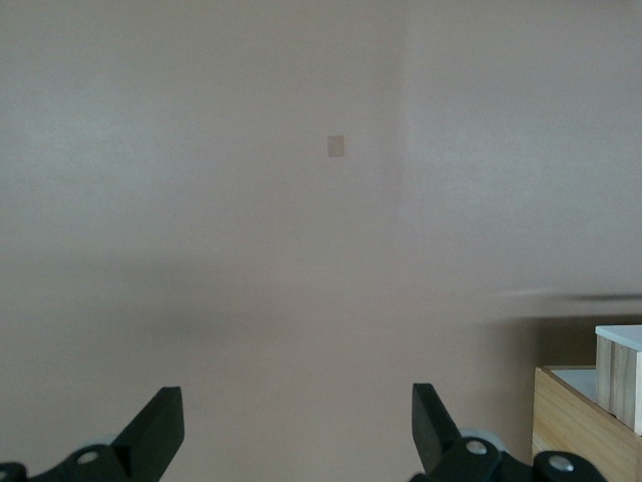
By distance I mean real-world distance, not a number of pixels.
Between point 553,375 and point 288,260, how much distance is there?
0.416 meters

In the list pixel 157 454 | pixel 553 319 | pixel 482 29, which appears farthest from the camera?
pixel 553 319

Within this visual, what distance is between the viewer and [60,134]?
54.8 cm

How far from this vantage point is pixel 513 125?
21.68 inches

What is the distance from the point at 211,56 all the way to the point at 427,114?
31.4 centimetres

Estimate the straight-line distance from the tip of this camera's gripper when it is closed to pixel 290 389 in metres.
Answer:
0.456

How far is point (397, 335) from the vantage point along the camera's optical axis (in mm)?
582

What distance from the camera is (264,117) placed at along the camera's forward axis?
0.547m

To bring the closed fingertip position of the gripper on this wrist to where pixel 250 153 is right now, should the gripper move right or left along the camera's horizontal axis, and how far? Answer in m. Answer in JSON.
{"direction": "left", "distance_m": 0.095}

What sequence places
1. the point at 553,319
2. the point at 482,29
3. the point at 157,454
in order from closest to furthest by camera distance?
1. the point at 157,454
2. the point at 482,29
3. the point at 553,319

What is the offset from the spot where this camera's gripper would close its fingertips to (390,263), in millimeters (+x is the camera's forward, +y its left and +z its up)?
(406, -108, 36)

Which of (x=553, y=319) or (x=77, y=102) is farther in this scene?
(x=553, y=319)

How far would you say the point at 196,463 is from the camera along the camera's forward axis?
60.2cm

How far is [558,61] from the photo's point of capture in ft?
1.777

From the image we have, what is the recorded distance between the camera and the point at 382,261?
1.870 ft

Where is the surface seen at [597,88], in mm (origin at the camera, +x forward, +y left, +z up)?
(546, -387, 222)

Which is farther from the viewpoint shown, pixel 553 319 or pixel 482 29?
pixel 553 319

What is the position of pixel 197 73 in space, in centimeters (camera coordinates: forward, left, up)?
(54.0, 17.8, 24.0)

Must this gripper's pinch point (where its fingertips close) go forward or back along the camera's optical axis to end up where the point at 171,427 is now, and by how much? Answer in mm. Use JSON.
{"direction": "back", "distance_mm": 26}

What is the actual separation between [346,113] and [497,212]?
0.852ft

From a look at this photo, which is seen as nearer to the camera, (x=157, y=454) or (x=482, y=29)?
(x=157, y=454)

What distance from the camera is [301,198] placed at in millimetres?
559

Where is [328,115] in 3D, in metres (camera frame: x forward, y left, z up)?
(0.547, -0.006, 0.182)

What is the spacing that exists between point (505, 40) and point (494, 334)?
1.387 feet

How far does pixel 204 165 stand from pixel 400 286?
33.4cm

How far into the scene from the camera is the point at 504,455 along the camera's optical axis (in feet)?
0.338

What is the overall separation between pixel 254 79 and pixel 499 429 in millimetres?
637
